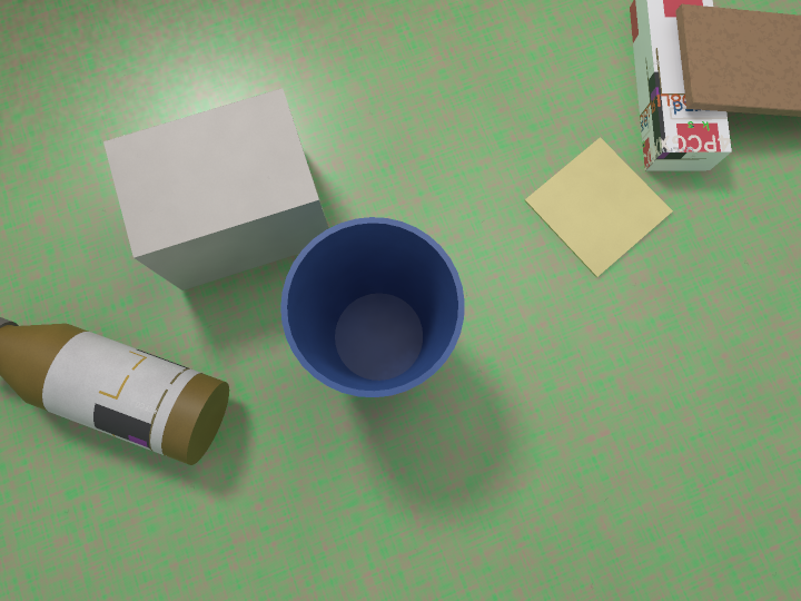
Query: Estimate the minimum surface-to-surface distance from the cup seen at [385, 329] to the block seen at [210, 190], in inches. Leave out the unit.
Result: 1
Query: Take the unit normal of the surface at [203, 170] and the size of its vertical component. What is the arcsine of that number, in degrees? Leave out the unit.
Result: 90
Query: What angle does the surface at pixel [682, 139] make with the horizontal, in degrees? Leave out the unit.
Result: 0
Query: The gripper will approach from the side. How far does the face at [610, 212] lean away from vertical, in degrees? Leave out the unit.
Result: 90
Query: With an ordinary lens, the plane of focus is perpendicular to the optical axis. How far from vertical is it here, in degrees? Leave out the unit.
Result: 78
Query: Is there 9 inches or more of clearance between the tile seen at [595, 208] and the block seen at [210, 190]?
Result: no
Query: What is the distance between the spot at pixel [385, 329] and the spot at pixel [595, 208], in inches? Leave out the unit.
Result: 6
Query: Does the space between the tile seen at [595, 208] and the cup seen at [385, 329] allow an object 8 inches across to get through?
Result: no
